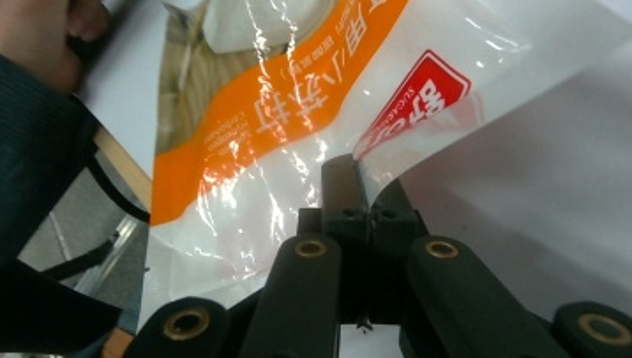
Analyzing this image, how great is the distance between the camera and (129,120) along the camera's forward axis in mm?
239

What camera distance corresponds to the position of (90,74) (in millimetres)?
300

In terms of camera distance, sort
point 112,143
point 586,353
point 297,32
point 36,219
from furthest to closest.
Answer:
point 36,219 → point 112,143 → point 297,32 → point 586,353

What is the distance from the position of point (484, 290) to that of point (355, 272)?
28 millimetres

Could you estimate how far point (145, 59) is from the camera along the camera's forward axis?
258 mm

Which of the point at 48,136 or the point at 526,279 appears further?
the point at 48,136

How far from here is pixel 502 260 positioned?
105 mm

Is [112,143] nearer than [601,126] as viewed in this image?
No

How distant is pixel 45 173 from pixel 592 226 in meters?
0.34

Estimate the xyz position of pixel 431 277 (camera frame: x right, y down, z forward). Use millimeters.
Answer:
(20, 17, 65)

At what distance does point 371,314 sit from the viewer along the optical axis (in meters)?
0.08

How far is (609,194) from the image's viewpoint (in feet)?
0.31

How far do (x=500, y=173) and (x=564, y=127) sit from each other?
0.02 metres

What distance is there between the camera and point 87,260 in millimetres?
1234

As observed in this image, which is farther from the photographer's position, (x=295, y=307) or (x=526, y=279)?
(x=526, y=279)

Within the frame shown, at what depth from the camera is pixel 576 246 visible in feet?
0.31

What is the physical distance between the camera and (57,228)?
1.48 metres

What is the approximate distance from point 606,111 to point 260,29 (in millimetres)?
136

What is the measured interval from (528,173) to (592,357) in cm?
6.5

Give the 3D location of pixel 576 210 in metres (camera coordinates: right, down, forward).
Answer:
(0.066, 0.008, 0.097)

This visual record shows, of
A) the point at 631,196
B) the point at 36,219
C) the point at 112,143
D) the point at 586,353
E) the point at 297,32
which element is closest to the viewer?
the point at 586,353

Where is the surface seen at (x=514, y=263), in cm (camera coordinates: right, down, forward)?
(5.3, 2.3, 10.2)

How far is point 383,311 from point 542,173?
0.06 metres
